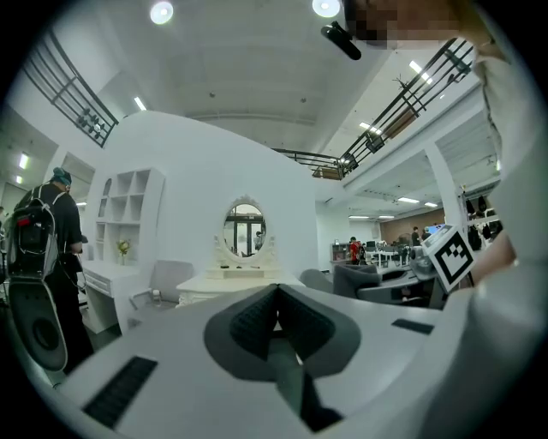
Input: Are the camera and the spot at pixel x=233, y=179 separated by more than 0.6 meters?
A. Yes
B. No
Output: A
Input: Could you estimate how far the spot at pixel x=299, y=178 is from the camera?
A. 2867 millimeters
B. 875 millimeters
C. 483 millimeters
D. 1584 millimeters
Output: D
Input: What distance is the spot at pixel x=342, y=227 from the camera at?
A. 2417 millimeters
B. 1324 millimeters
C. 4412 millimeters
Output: C
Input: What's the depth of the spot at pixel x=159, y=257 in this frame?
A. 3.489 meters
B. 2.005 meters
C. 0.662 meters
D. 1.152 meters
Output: D
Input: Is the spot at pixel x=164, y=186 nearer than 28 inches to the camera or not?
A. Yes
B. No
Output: B
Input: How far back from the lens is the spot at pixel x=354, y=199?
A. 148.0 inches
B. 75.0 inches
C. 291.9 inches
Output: A
